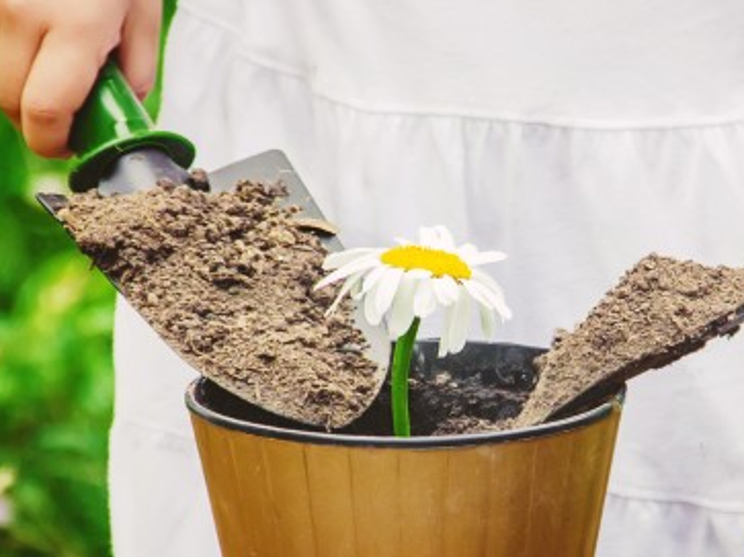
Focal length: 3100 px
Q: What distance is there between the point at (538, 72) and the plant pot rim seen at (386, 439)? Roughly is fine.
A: Roughly 0.3 meters.
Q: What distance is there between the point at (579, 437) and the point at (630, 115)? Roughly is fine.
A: Roughly 0.3 meters.
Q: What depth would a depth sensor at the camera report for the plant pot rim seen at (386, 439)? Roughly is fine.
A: About 0.9 meters from the camera.
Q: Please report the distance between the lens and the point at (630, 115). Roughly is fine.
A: Depth: 1.2 meters.
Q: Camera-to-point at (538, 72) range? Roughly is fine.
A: 1.2 meters.
